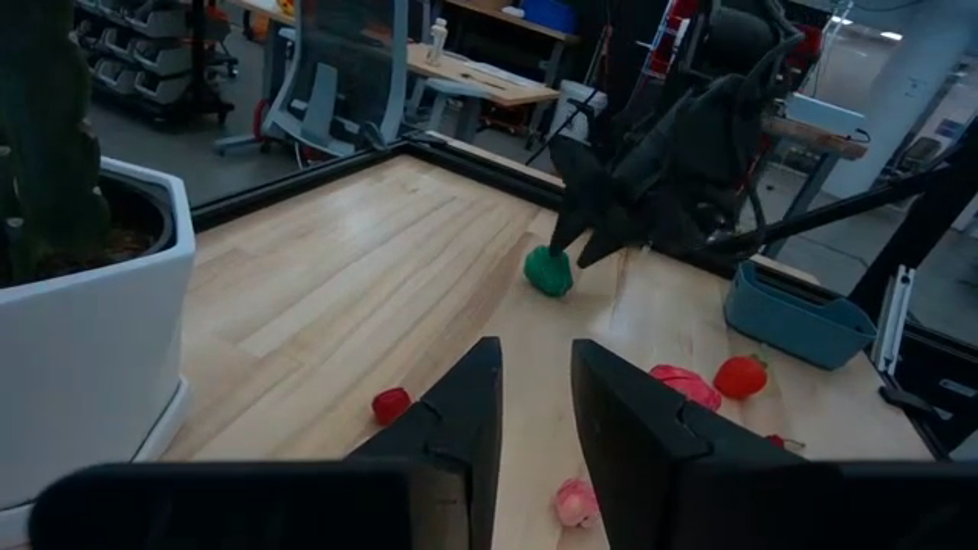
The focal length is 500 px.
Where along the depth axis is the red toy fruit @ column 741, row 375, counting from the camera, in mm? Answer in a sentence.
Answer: I'd estimate 465 mm.
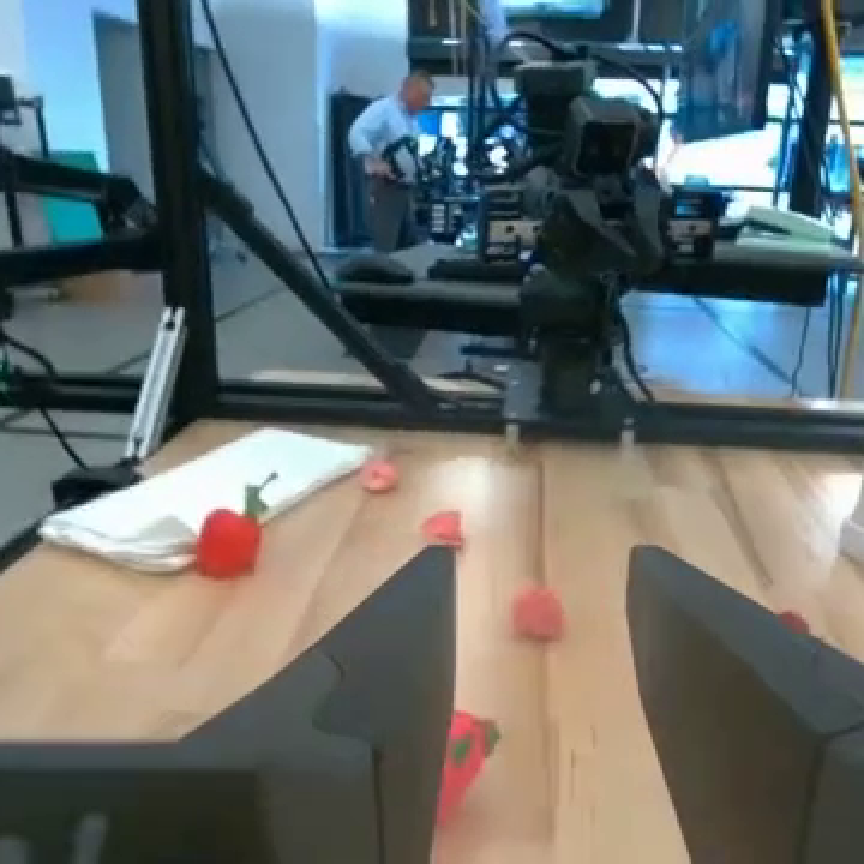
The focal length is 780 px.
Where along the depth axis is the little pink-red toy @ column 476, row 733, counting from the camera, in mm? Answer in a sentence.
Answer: I'd estimate 309 mm.
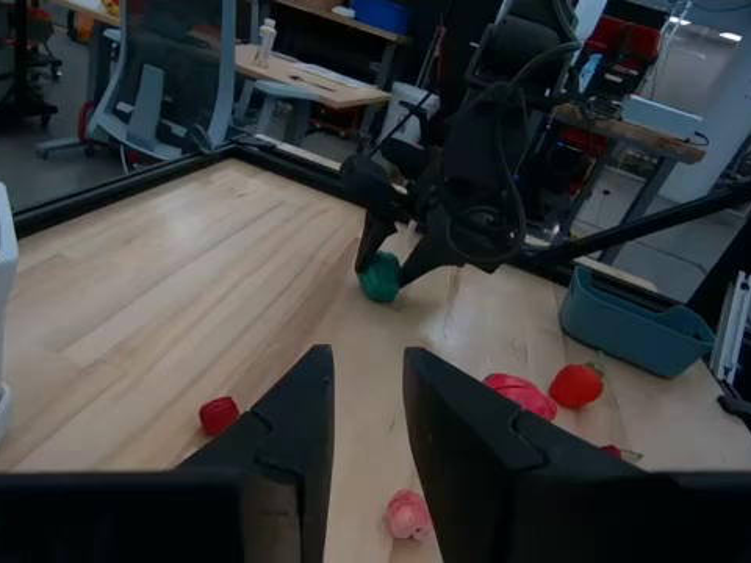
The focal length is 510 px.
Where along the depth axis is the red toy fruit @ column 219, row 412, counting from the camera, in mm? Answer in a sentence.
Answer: I'd estimate 326 mm.
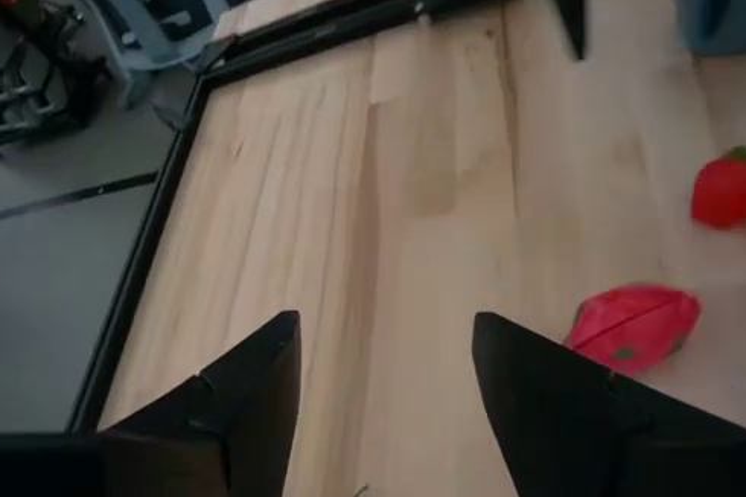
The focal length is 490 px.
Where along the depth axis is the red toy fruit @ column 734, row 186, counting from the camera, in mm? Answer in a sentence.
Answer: I'd estimate 293 mm.
